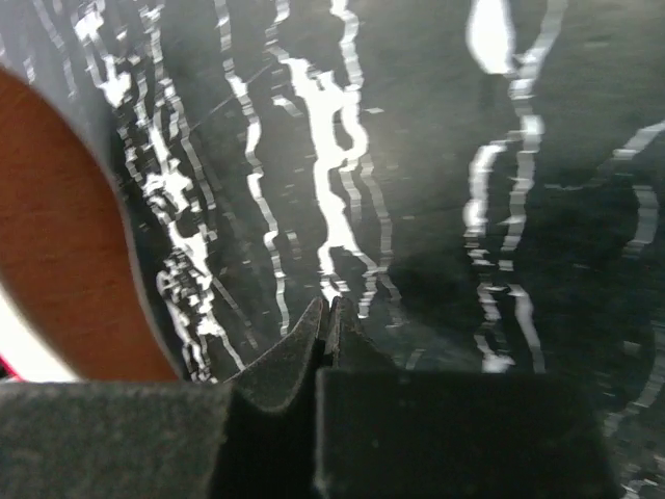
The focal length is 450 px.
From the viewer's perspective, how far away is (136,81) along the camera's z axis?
0.659ft

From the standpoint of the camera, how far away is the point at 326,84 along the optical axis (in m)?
0.137

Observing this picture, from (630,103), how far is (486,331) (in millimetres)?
73

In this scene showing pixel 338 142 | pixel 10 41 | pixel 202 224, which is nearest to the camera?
pixel 338 142

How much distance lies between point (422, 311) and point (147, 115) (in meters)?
0.151

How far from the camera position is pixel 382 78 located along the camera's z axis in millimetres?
124

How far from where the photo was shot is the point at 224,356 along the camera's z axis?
0.842ft

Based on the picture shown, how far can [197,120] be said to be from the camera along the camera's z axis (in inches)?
7.26

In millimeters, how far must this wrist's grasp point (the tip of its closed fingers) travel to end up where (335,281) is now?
22

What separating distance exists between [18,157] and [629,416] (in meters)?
0.219

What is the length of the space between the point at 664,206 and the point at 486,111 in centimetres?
4.5

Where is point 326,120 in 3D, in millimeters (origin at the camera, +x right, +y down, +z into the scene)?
(-2, -41, 142)

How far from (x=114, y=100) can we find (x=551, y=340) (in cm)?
21.4

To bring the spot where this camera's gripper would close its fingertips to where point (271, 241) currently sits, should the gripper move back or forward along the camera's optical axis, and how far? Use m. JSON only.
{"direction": "forward", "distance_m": 0.036}

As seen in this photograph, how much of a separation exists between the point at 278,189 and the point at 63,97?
0.537 ft

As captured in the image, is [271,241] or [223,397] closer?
[223,397]

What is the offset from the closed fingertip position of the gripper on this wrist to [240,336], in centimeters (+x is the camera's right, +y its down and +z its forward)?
(-4.7, 2.6, 8.6)

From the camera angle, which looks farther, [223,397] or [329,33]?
[329,33]

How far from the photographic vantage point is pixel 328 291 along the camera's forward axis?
0.175 metres

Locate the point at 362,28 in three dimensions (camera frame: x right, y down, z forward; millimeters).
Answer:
(8, -60, 122)

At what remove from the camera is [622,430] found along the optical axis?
0.390 feet

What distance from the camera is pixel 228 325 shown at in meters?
0.239

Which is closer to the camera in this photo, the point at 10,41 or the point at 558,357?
the point at 558,357

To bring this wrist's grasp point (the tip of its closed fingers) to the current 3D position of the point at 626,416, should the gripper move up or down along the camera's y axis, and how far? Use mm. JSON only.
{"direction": "down", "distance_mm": 26}

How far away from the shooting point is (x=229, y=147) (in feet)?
0.585

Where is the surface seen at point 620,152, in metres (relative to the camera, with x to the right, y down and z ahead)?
(0.062, -0.021, 0.094)

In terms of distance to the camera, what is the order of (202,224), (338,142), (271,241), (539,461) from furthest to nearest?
(202,224), (271,241), (338,142), (539,461)
